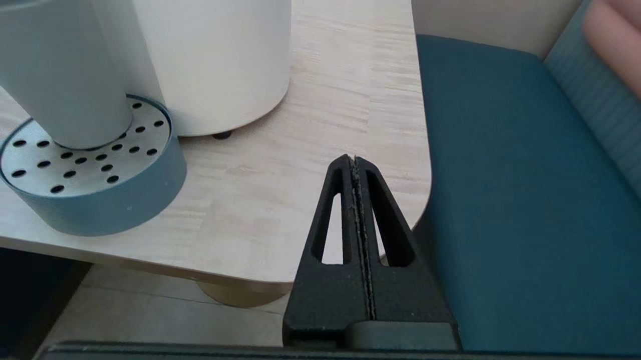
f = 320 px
Prompt: The spot at pixel (162, 238) or the spot at pixel (536, 304), farther from camera?
[a] the spot at pixel (536, 304)
[b] the spot at pixel (162, 238)
Response: [a] the spot at pixel (536, 304)

Prompt: camera to the spot at pixel (36, 75) distance pls
[a] 19.0 centimeters
[b] 32.1 centimeters
[c] 11.2 centimeters
Response: [a] 19.0 centimeters

Prompt: Please identify which of the spot at pixel (296, 143) and the spot at pixel (90, 133) is nearest the camera.
[a] the spot at pixel (90, 133)
[b] the spot at pixel (296, 143)
Response: [a] the spot at pixel (90, 133)

Prompt: Is it more than 20 centimeters from the camera to the spot at pixel (308, 85)?
[a] Yes
[b] No
Response: [a] Yes

Prompt: Can you tell how far the spot at pixel (423, 288) is from the camera?
[a] 7.0 centimeters
[b] 3.2 centimeters
[c] 15.4 centimeters
Response: [a] 7.0 centimeters

Prompt: Find the distance between the spot at pixel (296, 143) and the spot at pixel (423, 288).
[a] 95.7 centimeters
[b] 182.0 centimeters
[c] 50.3 centimeters
[d] 26.5 centimeters
Response: [d] 26.5 centimeters

Prompt: Measure how far the spot at pixel (536, 304) and the spot at pixel (162, 238) are from each other.
[a] 12.6 centimeters
[b] 25.6 centimeters
[c] 51.9 centimeters
[d] 105.2 centimeters
Response: [c] 51.9 centimeters

